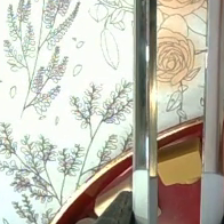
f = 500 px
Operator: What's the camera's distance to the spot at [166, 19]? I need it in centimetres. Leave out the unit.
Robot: 24.8
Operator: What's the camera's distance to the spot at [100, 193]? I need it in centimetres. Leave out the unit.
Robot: 25.5
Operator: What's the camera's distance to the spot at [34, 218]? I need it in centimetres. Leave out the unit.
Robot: 28.3
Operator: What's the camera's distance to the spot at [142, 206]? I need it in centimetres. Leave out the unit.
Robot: 11.6
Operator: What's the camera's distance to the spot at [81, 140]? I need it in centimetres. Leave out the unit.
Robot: 26.9
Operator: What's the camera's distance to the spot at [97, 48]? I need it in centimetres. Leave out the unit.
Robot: 25.8
